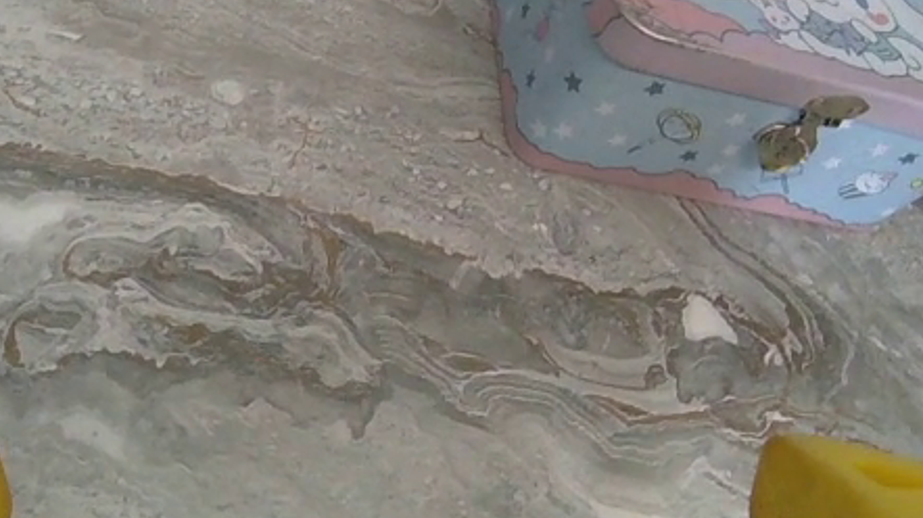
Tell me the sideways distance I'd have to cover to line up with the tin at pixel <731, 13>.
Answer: 11.0 centimetres to the right.
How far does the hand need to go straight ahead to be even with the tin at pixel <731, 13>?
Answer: Roughly 18.3 centimetres.
